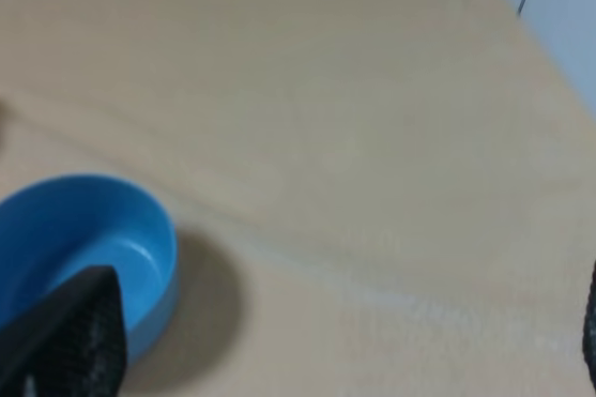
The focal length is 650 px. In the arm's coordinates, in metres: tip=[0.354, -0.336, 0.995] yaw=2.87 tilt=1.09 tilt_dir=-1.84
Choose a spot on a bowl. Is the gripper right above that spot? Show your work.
Bowl: pixel (73, 253)
Where the gripper would land: below the picture
Offset right in the picture ≈ -0.155 m
Offset up in the picture ≈ 0.156 m
Picture right, in the arm's axes = (cos(yaw), sin(yaw)) = (cos(2.87), sin(2.87)) = (-0.963, 0.268)
Picture up, in the arm's axes = (-sin(yaw), cos(yaw)) = (-0.268, -0.963)
Move = offset right × picture right + offset up × picture up = -0.155 × (-0.963, 0.268) + 0.156 × (-0.268, -0.963) = (0.107, -0.192) m
Goal = tip + move = (0.354, -0.336) + (0.107, -0.192) = (0.461, -0.528) m
Distance to move = √(0.107² + (-0.192)²) = 0.220 m
Lined up (within 0.02 m)? 0.220 ≥ 0.02, so no
